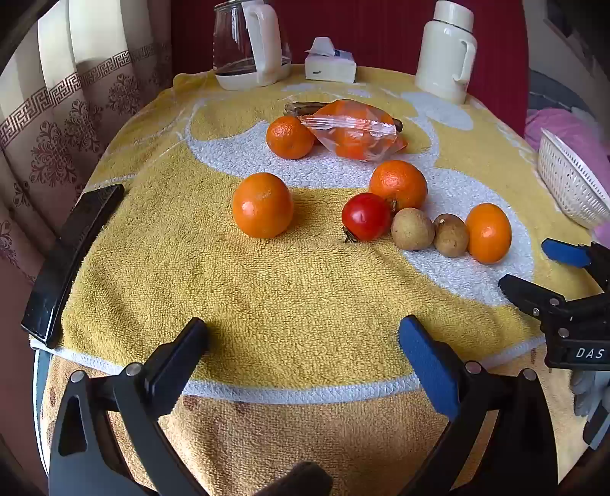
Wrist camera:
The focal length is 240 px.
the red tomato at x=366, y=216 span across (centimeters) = 3.0
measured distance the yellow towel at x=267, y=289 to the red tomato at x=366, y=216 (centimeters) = 6.7
